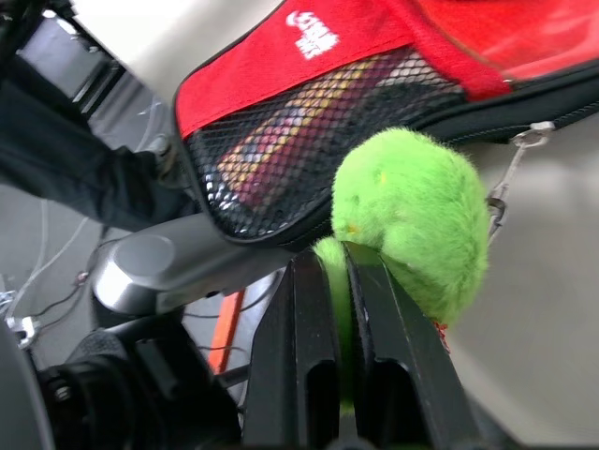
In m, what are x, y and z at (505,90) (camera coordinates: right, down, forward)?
(0.084, -0.055, 0.147)

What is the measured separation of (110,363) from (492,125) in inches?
10.08

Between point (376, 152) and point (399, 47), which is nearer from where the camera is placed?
point (376, 152)

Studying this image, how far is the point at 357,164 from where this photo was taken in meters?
0.10

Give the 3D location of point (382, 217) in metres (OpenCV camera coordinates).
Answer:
(0.021, -0.002, 0.089)

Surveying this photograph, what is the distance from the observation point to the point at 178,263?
0.971ft

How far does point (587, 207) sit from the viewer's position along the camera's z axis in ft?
0.45

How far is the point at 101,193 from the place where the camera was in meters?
0.87

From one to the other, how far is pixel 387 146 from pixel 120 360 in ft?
0.78

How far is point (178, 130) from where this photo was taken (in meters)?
0.22

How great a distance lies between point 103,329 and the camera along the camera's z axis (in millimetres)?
291

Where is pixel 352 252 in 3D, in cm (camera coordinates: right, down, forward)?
(1.3, 0.6, 8.3)

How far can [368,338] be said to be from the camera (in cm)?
6.4

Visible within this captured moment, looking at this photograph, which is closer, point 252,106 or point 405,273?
point 405,273

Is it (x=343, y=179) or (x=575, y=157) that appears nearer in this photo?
(x=343, y=179)

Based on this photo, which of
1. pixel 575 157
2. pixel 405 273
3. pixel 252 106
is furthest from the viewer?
pixel 252 106

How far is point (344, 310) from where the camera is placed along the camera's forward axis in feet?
0.24

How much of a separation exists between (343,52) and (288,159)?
2.24 inches

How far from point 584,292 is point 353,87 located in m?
0.12

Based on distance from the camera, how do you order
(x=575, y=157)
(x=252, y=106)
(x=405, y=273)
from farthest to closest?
(x=252, y=106) → (x=575, y=157) → (x=405, y=273)

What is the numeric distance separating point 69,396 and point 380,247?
18.6 centimetres

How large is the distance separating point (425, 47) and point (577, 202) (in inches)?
3.47

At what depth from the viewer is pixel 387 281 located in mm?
73
